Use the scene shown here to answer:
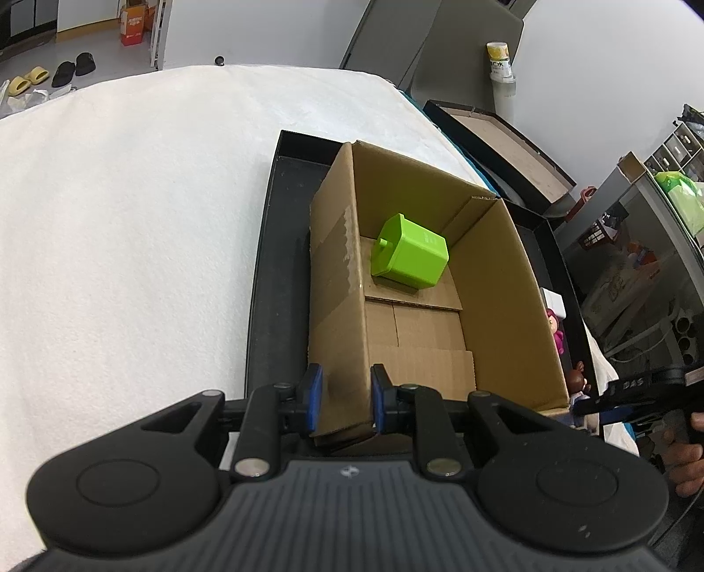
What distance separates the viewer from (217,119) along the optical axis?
1.167ft

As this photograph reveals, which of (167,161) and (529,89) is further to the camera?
(529,89)

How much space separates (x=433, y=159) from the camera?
474mm

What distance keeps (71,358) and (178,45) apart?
1459 millimetres

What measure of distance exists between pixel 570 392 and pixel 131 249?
0.49m

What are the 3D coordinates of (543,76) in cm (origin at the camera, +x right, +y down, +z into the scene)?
(61.2, -68.4, 72.3)

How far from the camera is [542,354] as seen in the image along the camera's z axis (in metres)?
0.21

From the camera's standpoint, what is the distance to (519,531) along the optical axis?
0.131ft

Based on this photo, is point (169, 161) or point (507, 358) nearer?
point (507, 358)

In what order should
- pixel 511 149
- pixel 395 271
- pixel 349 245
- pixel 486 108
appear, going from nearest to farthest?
pixel 349 245 < pixel 395 271 < pixel 511 149 < pixel 486 108

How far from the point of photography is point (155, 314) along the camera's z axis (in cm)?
21.5

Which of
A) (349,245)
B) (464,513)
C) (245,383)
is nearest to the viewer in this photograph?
(464,513)

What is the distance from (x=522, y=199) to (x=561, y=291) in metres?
0.25

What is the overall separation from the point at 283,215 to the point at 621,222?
0.87 meters

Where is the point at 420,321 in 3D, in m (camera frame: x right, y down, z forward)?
(0.065, 0.024, 0.288)

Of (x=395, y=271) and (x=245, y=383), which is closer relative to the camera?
(x=245, y=383)

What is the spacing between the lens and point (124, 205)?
0.819 ft

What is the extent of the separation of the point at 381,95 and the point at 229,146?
0.35m

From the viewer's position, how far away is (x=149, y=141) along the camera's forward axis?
0.983ft

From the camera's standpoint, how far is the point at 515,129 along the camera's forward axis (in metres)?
0.84

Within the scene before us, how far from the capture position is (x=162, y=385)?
19.1 cm

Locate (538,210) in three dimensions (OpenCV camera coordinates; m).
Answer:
(0.374, -0.165, 0.553)

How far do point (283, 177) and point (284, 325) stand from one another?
0.570ft
